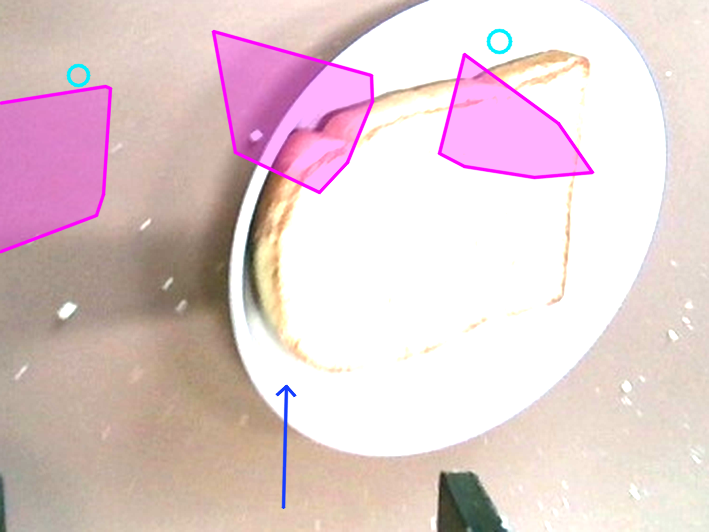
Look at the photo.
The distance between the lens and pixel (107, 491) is 11.8 in.
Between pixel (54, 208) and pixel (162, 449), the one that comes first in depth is pixel (54, 208).
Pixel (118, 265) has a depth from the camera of 10.1 in.
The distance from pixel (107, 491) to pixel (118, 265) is 4.1 in.
